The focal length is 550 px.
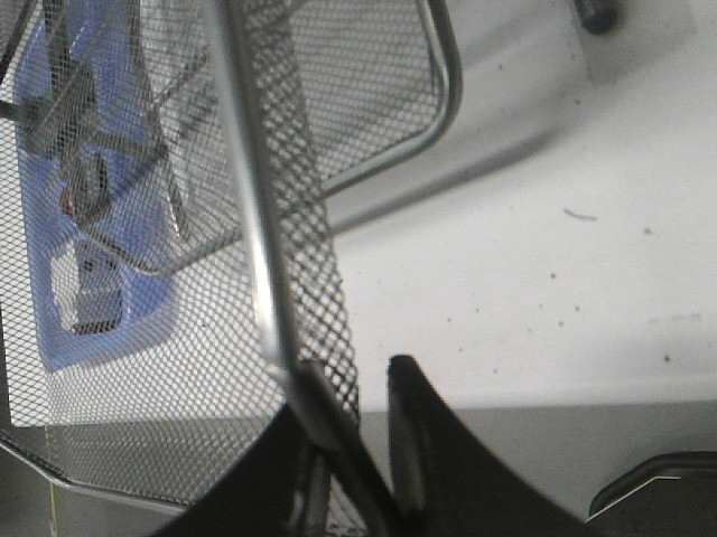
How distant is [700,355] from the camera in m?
0.15

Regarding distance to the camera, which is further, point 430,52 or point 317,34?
point 317,34

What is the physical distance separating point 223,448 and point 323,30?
17.5 centimetres

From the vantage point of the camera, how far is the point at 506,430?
0.634 feet

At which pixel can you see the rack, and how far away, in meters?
[280, 223], 0.081 meters

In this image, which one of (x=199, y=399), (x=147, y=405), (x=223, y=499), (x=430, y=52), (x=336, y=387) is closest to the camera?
(x=223, y=499)

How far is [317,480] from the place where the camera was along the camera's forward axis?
0.08m

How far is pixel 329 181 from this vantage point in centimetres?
18.6

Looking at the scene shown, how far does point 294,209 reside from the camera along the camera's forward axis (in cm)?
9.1

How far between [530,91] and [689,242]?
0.218 ft

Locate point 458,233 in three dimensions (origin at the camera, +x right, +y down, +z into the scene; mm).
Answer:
(38, -8, 201)

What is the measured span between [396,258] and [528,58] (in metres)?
0.09

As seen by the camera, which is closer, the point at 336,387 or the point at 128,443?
the point at 336,387

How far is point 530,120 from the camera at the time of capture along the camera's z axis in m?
0.18

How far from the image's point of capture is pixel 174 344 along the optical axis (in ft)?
0.79

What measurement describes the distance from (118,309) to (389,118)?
171 millimetres

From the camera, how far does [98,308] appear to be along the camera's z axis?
0.30 meters

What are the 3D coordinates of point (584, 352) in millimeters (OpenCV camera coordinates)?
(71, 30, 172)
